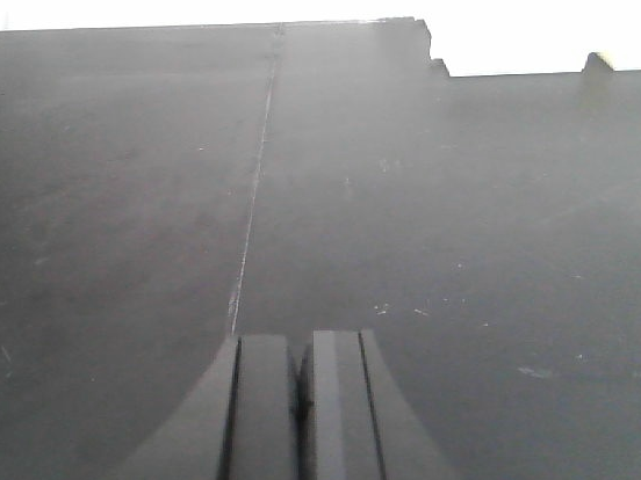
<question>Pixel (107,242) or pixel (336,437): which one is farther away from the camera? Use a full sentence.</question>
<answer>Between pixel (107,242) and pixel (336,437), the more distant from the lens is pixel (107,242).</answer>
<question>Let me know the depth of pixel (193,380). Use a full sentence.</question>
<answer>Pixel (193,380) is at a depth of 0.28 metres.</answer>
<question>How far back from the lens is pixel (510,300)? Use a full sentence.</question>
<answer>Pixel (510,300) is at a depth of 0.32 metres.</answer>
